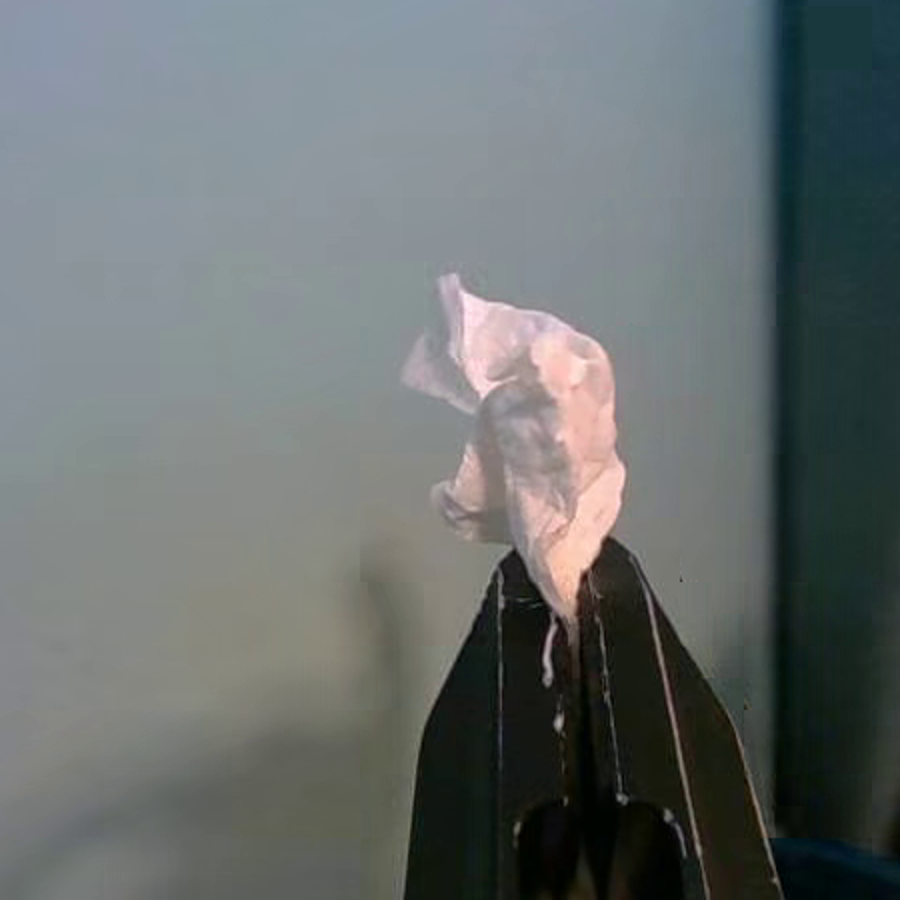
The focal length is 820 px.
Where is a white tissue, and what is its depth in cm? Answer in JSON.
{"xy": [539, 481], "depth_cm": 9.1}
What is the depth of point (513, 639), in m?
0.085
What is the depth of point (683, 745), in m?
0.073
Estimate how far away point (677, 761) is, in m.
0.071
